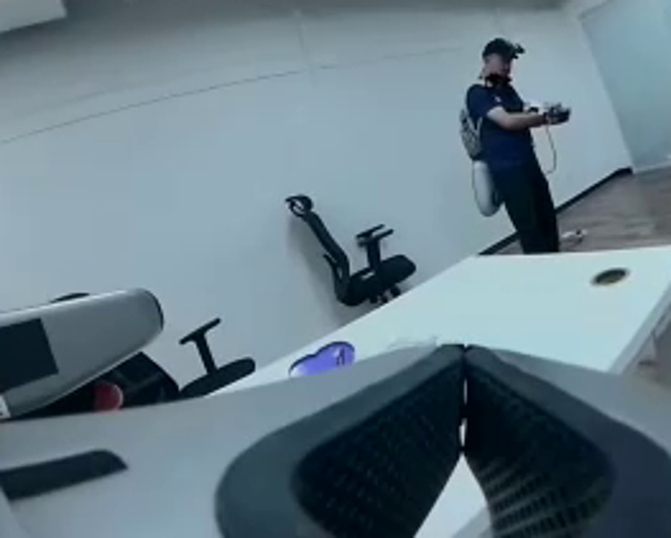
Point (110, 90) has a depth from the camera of 248 cm.
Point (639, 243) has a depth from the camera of 203 cm.
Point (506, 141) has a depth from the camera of 194 cm.
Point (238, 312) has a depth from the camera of 278 cm.
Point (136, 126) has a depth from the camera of 255 cm.
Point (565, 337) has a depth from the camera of 43 cm.
